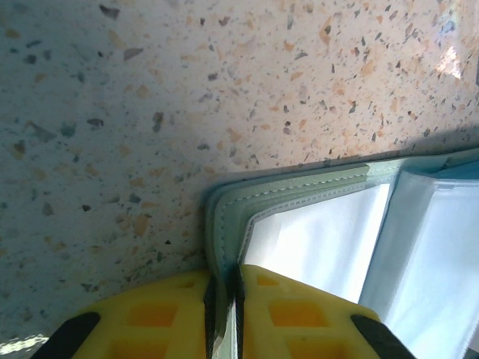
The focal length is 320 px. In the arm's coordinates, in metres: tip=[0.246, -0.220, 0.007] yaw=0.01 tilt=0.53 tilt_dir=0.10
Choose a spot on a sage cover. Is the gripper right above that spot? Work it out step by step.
Sage cover: pixel (301, 185)
Going straight down, the gripper lands at: (224, 280)
Offset right in the image ≈ 0.025 m
Offset up in the image ≈ 0.026 m
Image right, in the arm's axes = (cos(yaw), sin(yaw)) = (cos(0.01), sin(0.01)) = (1.000, 0.010)
Image up, in the arm's axes = (-sin(yaw), cos(yaw)) = (-0.010, 1.000)
Move = offset right × image right + offset up × image up = 0.025 × (1.000, 0.010) + 0.026 × (-0.010, 1.000) = (0.025, 0.026) m
Goal = tip + move = (0.246, -0.220) + (0.025, 0.026) = (0.271, -0.194) m
Distance to move = √(0.025² + 0.026²) = 0.036 m
Lined up (within 0.02 m)? 0.036 ≥ 0.02, so no
